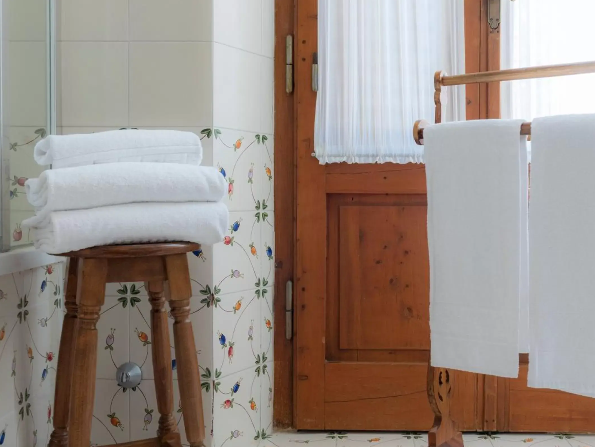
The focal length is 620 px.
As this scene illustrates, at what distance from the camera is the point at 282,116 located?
5.93ft

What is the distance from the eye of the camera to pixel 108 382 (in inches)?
64.9

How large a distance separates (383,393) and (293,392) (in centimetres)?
26

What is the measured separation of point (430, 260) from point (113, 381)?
0.88m

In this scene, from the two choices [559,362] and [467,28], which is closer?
[559,362]

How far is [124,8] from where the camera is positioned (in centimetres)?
161

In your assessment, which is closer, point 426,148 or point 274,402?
point 426,148

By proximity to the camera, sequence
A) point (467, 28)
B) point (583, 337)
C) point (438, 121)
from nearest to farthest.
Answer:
point (583, 337)
point (438, 121)
point (467, 28)

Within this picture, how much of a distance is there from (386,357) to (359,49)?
0.88m

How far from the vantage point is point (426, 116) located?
67.3 inches

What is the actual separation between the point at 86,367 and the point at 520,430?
121 cm

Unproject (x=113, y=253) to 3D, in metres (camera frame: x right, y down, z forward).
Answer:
(-0.35, 0.06, 1.20)

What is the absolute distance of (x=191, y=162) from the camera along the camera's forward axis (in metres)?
1.36

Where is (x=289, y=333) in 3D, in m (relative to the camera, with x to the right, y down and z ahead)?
(-0.02, 0.32, 1.81)

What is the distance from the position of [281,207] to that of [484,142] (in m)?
0.69

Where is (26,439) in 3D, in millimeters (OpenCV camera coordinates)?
(-608, 486, 1445)

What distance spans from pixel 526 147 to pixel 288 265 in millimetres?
788

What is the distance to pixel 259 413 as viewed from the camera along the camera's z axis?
1.77 m

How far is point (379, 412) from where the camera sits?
1.78 m

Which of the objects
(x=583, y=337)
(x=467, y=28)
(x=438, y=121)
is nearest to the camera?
(x=583, y=337)

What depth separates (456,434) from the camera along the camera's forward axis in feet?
4.94

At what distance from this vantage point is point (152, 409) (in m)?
1.64
